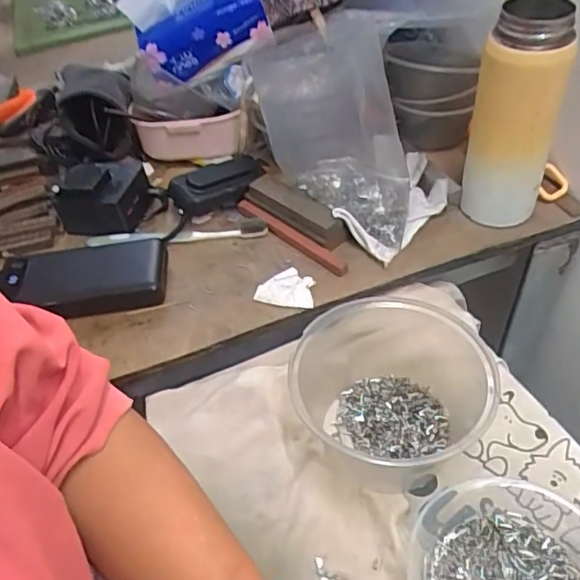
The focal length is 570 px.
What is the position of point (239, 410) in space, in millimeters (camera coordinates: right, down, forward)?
(-41, 97, 458)

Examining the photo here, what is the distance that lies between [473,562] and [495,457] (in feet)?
0.32

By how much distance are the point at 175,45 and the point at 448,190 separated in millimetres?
341

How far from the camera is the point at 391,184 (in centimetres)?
57.1

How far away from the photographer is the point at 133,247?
55.8cm

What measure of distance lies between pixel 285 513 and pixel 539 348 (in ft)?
1.31

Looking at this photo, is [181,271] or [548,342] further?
[548,342]

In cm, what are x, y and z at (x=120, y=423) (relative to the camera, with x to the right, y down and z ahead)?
(-9.6, 7.6, 32.2)

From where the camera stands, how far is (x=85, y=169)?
58.8 centimetres

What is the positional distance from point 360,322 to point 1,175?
17.87 inches

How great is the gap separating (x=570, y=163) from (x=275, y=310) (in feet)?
1.10

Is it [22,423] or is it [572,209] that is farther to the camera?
[572,209]

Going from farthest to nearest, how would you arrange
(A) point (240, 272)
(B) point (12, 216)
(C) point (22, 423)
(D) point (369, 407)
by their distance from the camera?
(B) point (12, 216) → (A) point (240, 272) → (D) point (369, 407) → (C) point (22, 423)

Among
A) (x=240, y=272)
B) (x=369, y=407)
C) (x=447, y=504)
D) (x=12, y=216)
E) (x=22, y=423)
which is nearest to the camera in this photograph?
(x=22, y=423)

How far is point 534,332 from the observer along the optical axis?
656 mm

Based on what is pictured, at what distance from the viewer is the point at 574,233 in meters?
0.56

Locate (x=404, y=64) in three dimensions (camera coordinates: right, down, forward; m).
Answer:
(0.118, -0.233, 0.588)

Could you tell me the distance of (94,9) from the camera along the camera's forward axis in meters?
1.05

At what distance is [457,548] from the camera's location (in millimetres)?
363

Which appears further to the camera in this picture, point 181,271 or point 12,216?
point 12,216

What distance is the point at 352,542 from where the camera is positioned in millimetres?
391

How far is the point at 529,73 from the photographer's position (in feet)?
1.46

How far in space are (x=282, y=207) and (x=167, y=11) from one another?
0.27 m
